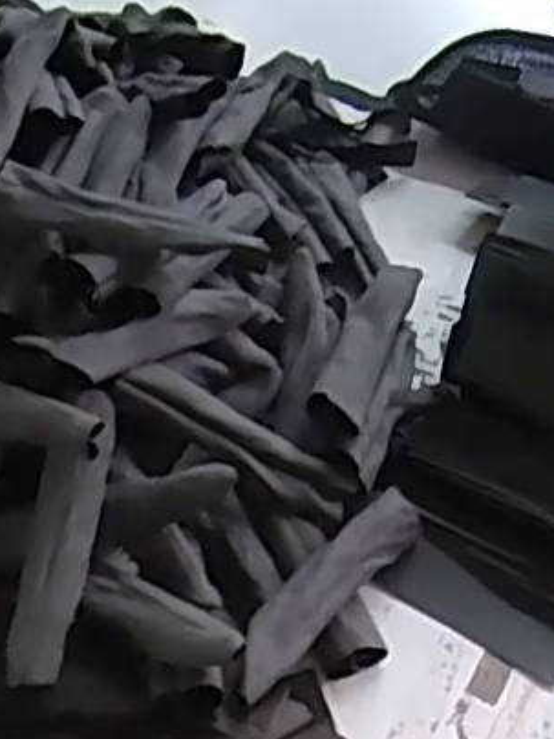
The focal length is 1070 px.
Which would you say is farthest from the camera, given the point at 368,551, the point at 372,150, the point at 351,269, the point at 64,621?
the point at 372,150

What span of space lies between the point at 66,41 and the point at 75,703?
0.410 metres

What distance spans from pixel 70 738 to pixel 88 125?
1.142 ft

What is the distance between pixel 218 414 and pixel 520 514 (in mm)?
179

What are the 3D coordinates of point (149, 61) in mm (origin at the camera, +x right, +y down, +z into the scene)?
(-102, -245, 844)

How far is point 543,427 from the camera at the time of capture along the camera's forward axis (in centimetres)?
62.9

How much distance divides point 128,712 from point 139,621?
0.136ft

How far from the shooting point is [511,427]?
24.72 inches

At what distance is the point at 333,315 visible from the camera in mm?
706

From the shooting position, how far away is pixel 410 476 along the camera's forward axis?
2.080 feet

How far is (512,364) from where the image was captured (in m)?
0.647

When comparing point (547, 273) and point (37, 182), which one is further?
point (547, 273)

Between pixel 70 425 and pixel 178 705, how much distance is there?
14.3 centimetres

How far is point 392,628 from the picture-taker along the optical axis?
0.600 meters

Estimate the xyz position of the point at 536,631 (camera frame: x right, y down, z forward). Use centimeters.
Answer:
(14.2, 14.3, 59.3)

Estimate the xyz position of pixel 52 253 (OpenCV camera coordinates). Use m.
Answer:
(-0.130, -0.067, 0.619)

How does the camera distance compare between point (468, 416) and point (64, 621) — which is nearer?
point (64, 621)

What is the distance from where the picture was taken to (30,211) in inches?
22.81

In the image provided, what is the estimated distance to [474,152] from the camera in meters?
0.864

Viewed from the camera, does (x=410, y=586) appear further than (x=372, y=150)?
No

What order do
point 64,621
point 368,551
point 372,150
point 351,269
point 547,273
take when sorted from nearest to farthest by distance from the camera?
point 64,621 → point 368,551 → point 547,273 → point 351,269 → point 372,150

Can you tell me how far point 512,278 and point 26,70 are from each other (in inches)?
12.70

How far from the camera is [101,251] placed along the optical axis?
592 mm
